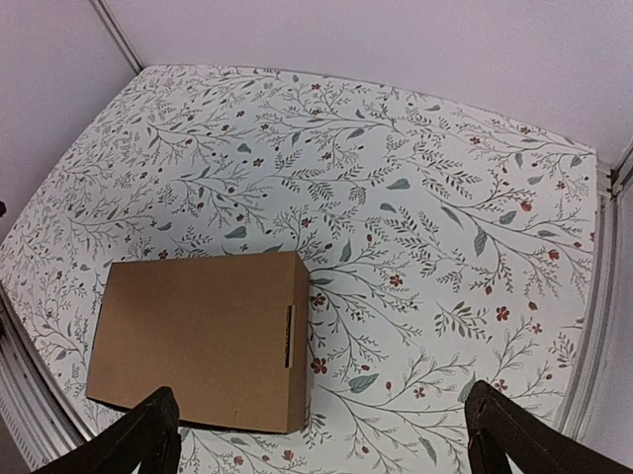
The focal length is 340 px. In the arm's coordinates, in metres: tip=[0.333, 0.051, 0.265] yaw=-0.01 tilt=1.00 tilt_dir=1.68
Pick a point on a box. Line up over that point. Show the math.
Box: at (212, 328)
Where the gripper would land: (366, 416)
Gap right in the picture ≈ -0.145 m
Gap up in the picture ≈ 0.087 m
Picture right, in the arm's axes = (cos(yaw), sin(yaw)) = (cos(-0.01), sin(-0.01)) = (1.000, -0.010)
Picture up, in the arm's axes = (-sin(yaw), cos(yaw)) = (0.010, 1.000)
Move = gap right · picture right + gap up · picture up = -0.145 · (1.000, -0.010) + 0.087 · (0.010, 1.000) = (-0.144, 0.088) m
Goal = tip + move = (0.333, 0.051) + (-0.144, 0.088) = (0.189, 0.139) m
Length of the move = √((-0.144)² + 0.088²) = 0.169 m
Lined up already (within 0.02 m)? 0.169 ≥ 0.02, so no
